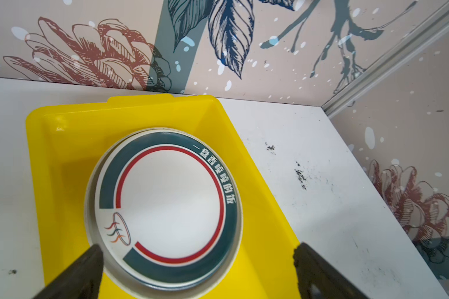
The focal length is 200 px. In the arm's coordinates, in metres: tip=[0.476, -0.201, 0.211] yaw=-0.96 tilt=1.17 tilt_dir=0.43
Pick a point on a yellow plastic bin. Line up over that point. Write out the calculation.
Yellow plastic bin: pixel (72, 133)
Where the gripper would land: (143, 281)
Gap right in the image: about -0.107 m
Gap up in the image: about 0.133 m
Image right, in the arm's axes = (cos(yaw), sin(yaw)) = (cos(-0.96), sin(-0.96)) = (0.574, -0.819)
Image up, in the arm's axes = (-sin(yaw), cos(yaw)) = (0.819, 0.574)
Move = gap right * image right + gap up * image up = -0.107 * (0.574, -0.819) + 0.133 * (0.819, 0.574) = (0.048, 0.164) m
Goal = tip + move = (0.476, -0.201) + (0.048, 0.164) = (0.524, -0.037) m
Distance to move = sqrt(0.048^2 + 0.164^2) = 0.171 m
Lined up before moving (within 0.02 m)? 0.171 >= 0.02, so no
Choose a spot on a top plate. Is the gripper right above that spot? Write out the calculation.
Top plate: pixel (167, 195)
Where the gripper would land: (143, 281)
Gap right in the image: about 0.017 m
Gap up in the image: about 0.087 m
Image right, in the arm's axes = (cos(yaw), sin(yaw)) = (cos(-0.96), sin(-0.96)) = (0.574, -0.819)
Image up, in the arm's axes = (-sin(yaw), cos(yaw)) = (0.819, 0.574)
Move = gap right * image right + gap up * image up = 0.017 * (0.574, -0.819) + 0.087 * (0.819, 0.574) = (0.081, 0.036) m
Goal = tip + move = (0.476, -0.201) + (0.081, 0.036) = (0.557, -0.165) m
Distance to move = sqrt(0.081^2 + 0.036^2) = 0.089 m
Lined up (within 0.02 m)? 0.089 >= 0.02, so no
